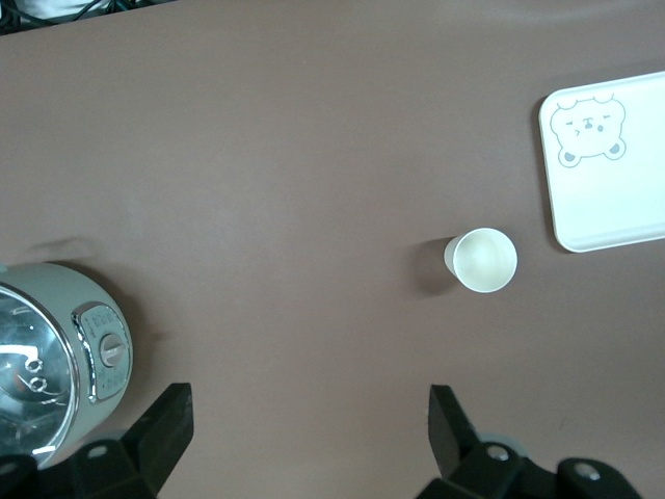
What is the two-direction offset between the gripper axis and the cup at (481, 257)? Right by 0.211 metres; up by 0.023 metres
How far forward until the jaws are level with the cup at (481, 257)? ~0.396 metres
